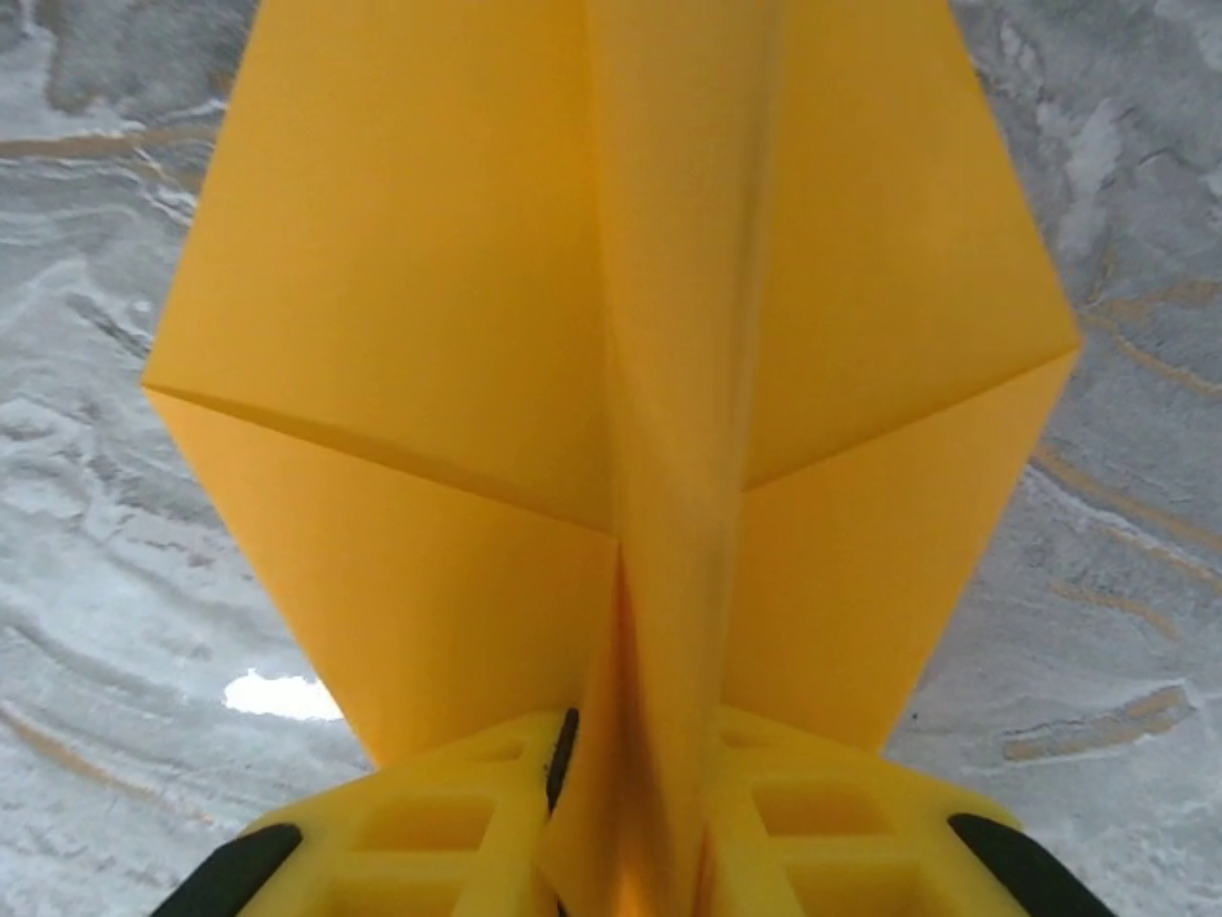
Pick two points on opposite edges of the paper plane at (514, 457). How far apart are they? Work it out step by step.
Physical size ≈ 9.5 cm
Endpoints: (186, 457), (1024, 457)
Apparent size = 1024 − 186 = 838 px
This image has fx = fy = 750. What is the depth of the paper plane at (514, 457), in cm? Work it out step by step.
Depth = focal length × physical size / apparent size = 750 × 9.5 / 838 = 8.5 cm
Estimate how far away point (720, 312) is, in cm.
7.9
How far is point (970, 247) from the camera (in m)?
0.082
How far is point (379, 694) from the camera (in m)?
0.089
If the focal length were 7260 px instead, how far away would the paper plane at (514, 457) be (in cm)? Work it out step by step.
Depth = focal length × physical size / apparent size = 7260 × 9.5 / 838 = 82.3 cm
